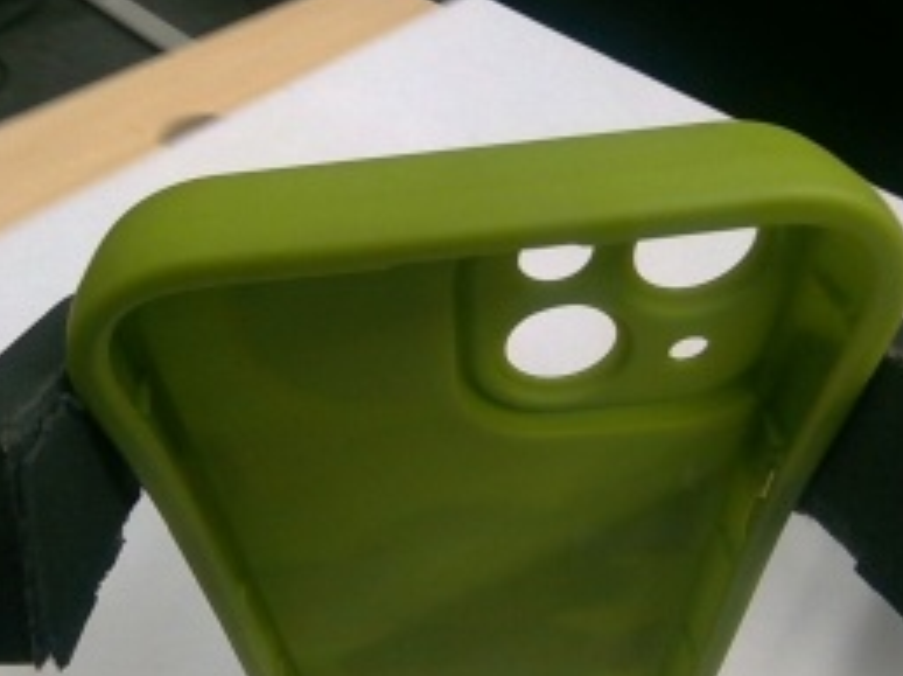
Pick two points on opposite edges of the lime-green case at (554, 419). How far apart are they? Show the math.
Real size: about 7.3 cm
Edges: (132, 460), (857, 391)
Size in the image = sqrt((857 - 132)^2 + (460 - 391)^2) = 728 px
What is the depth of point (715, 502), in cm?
9.6
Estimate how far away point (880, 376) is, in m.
0.077
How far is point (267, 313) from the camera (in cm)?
7.5
